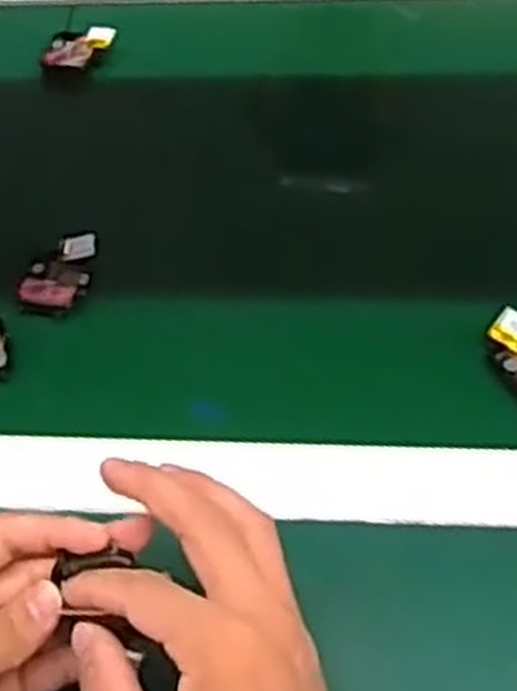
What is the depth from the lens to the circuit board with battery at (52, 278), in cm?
60.4
